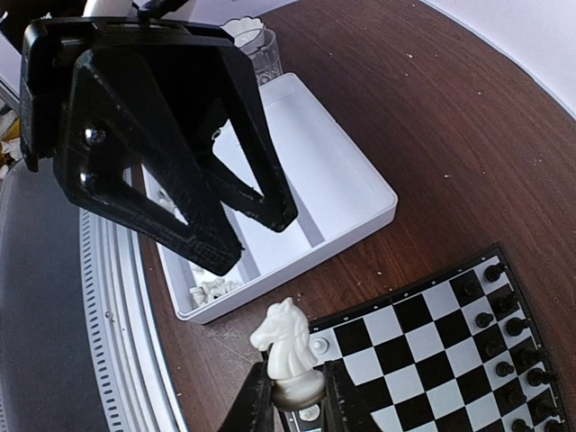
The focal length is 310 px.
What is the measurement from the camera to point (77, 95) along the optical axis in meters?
0.071

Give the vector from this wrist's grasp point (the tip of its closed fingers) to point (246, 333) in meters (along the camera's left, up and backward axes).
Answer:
(0.053, -0.078, -0.227)

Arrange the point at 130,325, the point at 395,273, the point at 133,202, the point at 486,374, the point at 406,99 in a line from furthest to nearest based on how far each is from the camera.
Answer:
1. the point at 406,99
2. the point at 130,325
3. the point at 395,273
4. the point at 486,374
5. the point at 133,202

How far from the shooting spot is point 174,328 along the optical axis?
1.110ft

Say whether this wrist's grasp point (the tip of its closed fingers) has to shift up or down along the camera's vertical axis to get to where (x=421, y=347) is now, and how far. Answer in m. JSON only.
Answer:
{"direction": "down", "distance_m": 0.075}

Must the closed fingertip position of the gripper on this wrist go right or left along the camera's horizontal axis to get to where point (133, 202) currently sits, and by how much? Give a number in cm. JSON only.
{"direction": "left", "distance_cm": 6.0}

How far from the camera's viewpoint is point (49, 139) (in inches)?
3.53

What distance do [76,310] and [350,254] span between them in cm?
41.7

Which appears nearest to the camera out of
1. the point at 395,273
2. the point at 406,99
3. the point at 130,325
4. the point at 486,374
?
the point at 486,374

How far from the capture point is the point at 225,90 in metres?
0.117

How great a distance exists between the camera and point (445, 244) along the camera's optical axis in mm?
312

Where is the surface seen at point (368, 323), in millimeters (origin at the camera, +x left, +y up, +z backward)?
(-75, -108, -281)

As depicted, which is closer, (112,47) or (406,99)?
(112,47)

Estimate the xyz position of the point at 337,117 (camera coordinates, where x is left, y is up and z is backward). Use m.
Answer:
(-0.066, 0.140, -0.426)

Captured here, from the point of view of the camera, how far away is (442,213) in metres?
0.328

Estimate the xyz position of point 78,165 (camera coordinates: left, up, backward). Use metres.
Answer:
(0.075, 0.017, -0.089)

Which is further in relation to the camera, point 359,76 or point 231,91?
point 359,76

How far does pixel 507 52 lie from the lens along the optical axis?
1.402 feet

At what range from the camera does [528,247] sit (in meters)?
0.282

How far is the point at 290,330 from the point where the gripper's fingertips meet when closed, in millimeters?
22

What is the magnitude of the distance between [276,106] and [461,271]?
0.352 metres

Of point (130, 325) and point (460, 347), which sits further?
point (130, 325)

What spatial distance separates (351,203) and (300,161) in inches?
3.70

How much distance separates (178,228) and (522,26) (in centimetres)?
62.2

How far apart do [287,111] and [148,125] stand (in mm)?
398

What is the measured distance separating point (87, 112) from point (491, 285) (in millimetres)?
345

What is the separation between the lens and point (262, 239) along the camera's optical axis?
36.3 cm
